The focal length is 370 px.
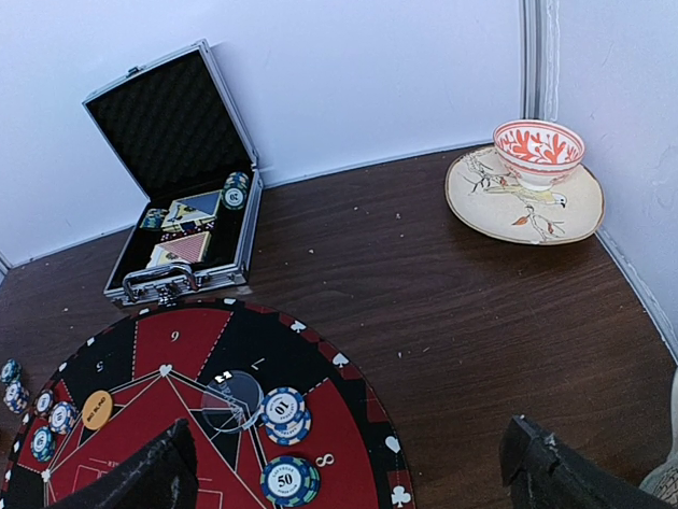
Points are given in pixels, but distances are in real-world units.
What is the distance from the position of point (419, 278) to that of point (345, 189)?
0.633 ft

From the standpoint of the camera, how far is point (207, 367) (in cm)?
33.8

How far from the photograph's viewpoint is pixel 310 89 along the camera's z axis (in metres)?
0.478

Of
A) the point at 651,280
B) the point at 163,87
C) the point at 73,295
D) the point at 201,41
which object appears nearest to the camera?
the point at 651,280

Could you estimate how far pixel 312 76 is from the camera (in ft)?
1.528

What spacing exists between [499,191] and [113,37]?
1.873 feet

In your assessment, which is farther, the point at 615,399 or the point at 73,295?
the point at 73,295

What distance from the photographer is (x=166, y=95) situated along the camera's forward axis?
1.383 feet

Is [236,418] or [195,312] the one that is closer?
[236,418]

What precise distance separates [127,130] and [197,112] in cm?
11.6

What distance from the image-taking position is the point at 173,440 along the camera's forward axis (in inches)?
3.19

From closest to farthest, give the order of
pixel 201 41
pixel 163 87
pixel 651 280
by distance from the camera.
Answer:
1. pixel 651 280
2. pixel 201 41
3. pixel 163 87

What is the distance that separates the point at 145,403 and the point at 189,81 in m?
0.388

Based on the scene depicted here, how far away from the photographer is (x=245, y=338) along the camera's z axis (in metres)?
0.355

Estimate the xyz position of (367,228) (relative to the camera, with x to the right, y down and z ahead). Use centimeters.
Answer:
(3.4, -3.1, 43.5)

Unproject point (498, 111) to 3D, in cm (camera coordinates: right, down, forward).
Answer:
(25.0, -22.4, 50.5)

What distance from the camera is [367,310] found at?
13.80 inches

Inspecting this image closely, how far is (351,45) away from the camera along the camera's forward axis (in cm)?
43.8

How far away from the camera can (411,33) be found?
1.400 ft

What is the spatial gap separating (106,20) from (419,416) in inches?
24.10

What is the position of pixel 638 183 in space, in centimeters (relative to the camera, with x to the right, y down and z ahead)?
(34.1, -8.1, 31.3)

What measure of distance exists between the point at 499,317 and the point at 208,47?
461mm

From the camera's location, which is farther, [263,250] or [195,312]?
[263,250]
